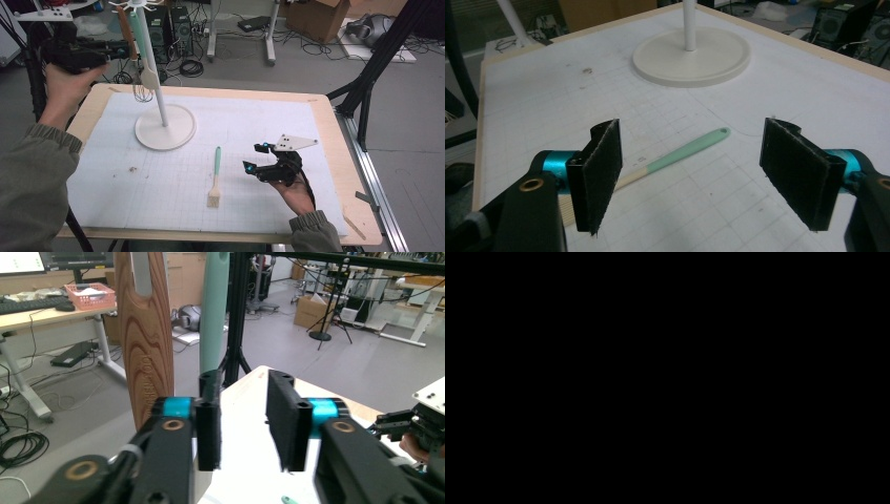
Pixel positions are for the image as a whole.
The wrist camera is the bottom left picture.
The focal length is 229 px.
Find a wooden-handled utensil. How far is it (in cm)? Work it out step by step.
Location: (144, 341)
Endpoints: (121, 341), (170, 337)
Size in the image = sqrt((170 - 121)^2 + (341 - 337)^2) = 49 px
True size: about 2.1 cm
Depth = focal length * true size / size in the image = 229 * 2.1 / 49 = 9.8 cm
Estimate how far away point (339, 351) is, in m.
2.51
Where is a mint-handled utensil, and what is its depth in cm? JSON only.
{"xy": [213, 310], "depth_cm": 11.2}
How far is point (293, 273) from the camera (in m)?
5.53
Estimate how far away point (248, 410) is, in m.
0.64
